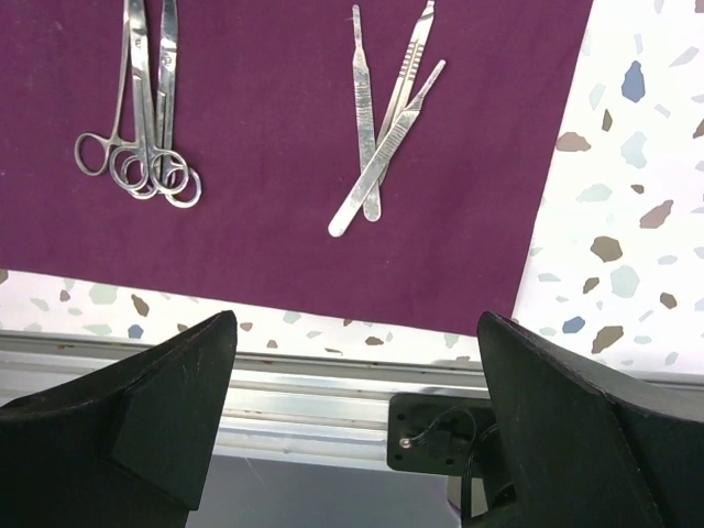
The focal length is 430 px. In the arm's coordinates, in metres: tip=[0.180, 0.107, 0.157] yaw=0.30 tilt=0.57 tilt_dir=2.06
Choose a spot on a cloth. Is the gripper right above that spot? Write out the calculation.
Cloth: pixel (265, 129)
Where the gripper would land: (385, 231)
Error right in the picture: about -0.074 m
Error up in the picture: about 0.064 m
Picture right, in the arm's axes = (cos(yaw), sin(yaw)) = (cos(0.30), sin(0.30)) = (0.955, 0.296)
Picture up, in the arm's axes = (-sin(yaw), cos(yaw)) = (-0.296, 0.955)
Move = error right * picture right + error up * picture up = -0.074 * (0.955, 0.296) + 0.064 * (-0.296, 0.955) = (-0.090, 0.039) m
New position = tip + move = (0.180, 0.107) + (-0.090, 0.039) = (0.090, 0.146) m
Length of the move = sqrt((-0.090)^2 + 0.039^2) = 0.098 m
Lined up (within 0.02 m)? 0.098 >= 0.02, so no
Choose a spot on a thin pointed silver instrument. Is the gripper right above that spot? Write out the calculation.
Thin pointed silver instrument: pixel (360, 68)
Where the gripper would land: (385, 231)
Error right in the picture: about -0.016 m
Error up in the picture: about 0.097 m
Picture right, in the arm's axes = (cos(yaw), sin(yaw)) = (cos(0.30), sin(0.30)) = (0.955, 0.296)
Picture up, in the arm's axes = (-sin(yaw), cos(yaw)) = (-0.296, 0.955)
Move = error right * picture right + error up * picture up = -0.016 * (0.955, 0.296) + 0.097 * (-0.296, 0.955) = (-0.044, 0.088) m
New position = tip + move = (0.180, 0.107) + (-0.044, 0.088) = (0.136, 0.195) m
Length of the move = sqrt((-0.044)^2 + 0.088^2) = 0.098 m
Lined up (within 0.02 m)? 0.098 >= 0.02, so no
